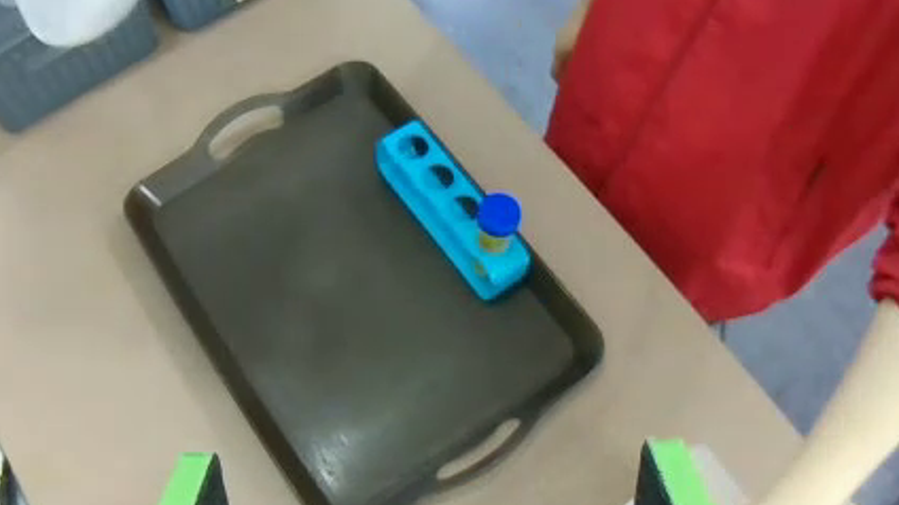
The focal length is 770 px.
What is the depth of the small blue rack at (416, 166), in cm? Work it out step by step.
Physical size ≈ 17.5 cm
Edges: (392, 133), (514, 285)
Size in the image = √((514 − 392)² + (285 − 133)²) = 195 px
Distance = focal length × physical size ÷ size in the image = 770 × 17.5 ÷ 195 = 69.1 cm
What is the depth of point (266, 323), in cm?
67.1
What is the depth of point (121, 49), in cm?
77.0
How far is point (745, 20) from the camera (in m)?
0.511
